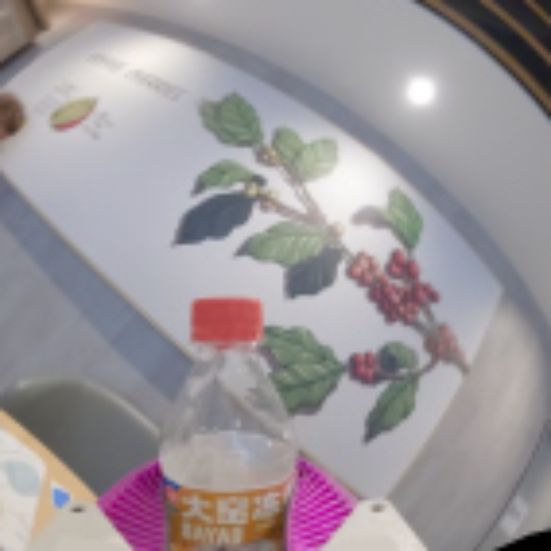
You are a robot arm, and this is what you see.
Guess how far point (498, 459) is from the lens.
122.9 cm.

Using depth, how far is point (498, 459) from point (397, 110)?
177.0 cm.

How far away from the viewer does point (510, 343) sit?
140.4 cm.

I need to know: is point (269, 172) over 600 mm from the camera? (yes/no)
Yes.

